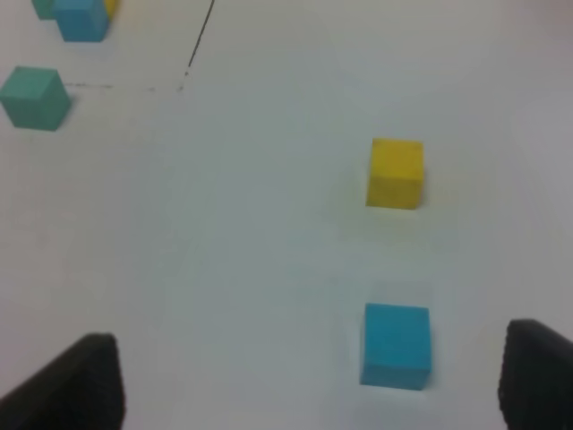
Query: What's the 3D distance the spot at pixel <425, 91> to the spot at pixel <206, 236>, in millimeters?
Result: roughly 262mm
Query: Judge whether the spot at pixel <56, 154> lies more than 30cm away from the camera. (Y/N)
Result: Y
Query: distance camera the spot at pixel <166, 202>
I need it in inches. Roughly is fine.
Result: roughly 17in
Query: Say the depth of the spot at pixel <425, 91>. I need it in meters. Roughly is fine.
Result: roughly 0.52m
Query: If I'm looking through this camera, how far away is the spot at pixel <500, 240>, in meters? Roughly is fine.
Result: roughly 0.41m
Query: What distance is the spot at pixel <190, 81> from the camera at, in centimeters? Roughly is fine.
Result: roughly 54cm
